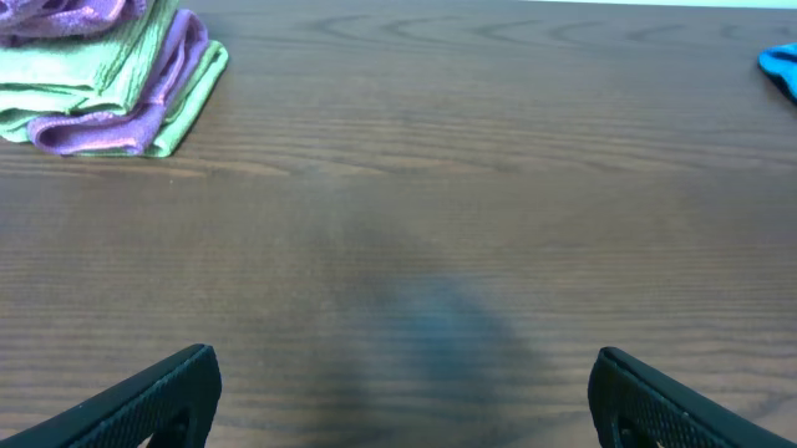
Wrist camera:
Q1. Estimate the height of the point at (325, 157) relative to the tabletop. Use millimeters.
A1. 0 mm

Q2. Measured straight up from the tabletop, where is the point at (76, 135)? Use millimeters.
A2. 27 mm

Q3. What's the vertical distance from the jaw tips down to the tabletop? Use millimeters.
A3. 119 mm

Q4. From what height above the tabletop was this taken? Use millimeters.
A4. 214 mm

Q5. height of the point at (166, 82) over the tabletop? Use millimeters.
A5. 37 mm

